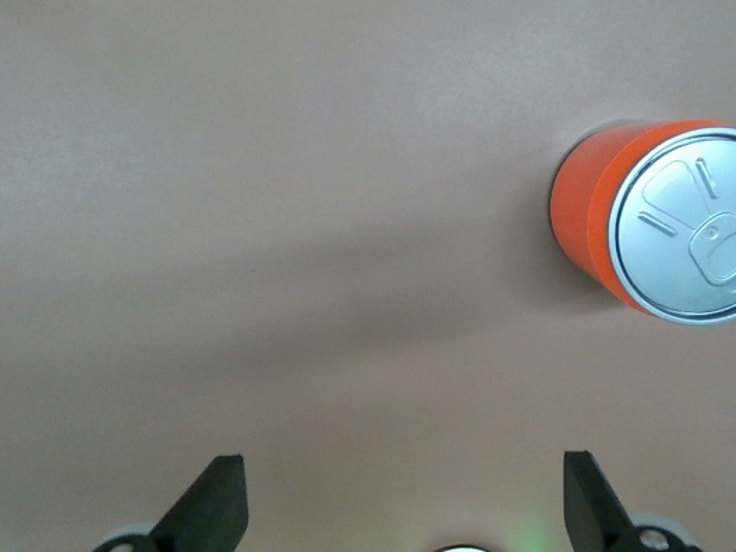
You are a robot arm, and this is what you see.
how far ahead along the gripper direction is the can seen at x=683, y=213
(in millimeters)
276 millimeters

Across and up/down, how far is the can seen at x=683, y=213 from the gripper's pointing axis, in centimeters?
21 centimeters right; 7 centimeters up

